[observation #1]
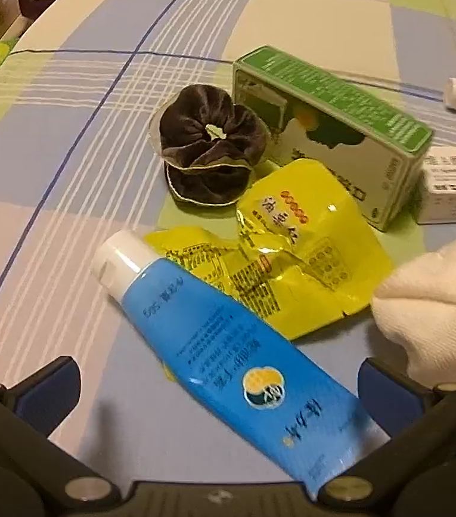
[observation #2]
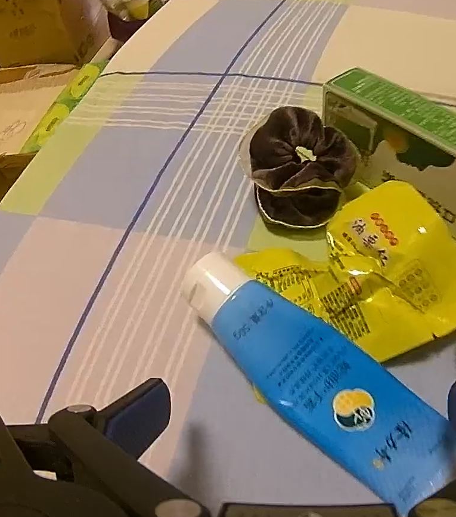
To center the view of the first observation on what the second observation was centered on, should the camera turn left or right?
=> left
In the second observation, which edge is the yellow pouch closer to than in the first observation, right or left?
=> right
